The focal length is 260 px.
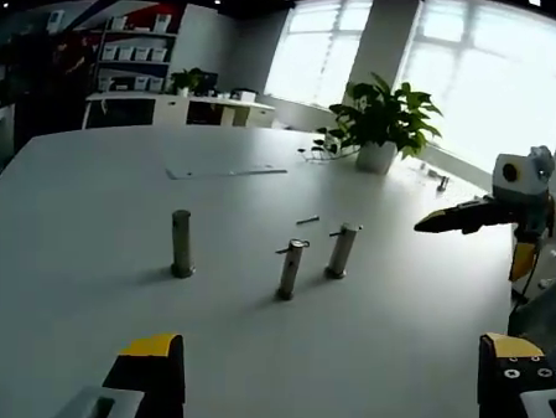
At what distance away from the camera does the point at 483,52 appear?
5.397 ft

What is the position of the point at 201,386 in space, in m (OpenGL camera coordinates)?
(-0.061, -0.122, -0.151)

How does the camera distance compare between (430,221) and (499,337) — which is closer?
(499,337)

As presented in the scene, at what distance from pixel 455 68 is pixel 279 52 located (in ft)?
9.613

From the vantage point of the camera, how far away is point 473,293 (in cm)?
30.3

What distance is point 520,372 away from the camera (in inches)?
1.80

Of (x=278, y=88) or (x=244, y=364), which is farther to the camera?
(x=278, y=88)

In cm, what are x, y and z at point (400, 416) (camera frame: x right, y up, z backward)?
(8.6, -15.9, -13.8)

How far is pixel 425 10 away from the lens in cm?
199.4

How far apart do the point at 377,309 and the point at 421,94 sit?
31.15 inches

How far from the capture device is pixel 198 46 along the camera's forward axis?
14.631 feet

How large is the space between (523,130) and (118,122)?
4916 mm

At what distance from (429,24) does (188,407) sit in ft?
10.871

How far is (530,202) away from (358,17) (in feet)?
12.086

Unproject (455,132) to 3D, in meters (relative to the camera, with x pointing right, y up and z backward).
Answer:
(1.672, 0.787, -2.054)

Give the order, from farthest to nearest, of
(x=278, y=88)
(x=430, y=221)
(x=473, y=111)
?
(x=278, y=88) > (x=473, y=111) > (x=430, y=221)

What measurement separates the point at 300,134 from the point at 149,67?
4.397m

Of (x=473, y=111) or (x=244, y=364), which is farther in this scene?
(x=473, y=111)

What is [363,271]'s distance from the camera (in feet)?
1.052

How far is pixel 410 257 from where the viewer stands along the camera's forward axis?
0.377 metres

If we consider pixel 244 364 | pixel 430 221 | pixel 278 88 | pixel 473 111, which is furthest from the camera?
pixel 278 88

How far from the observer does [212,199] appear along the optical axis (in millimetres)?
430

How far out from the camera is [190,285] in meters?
0.243
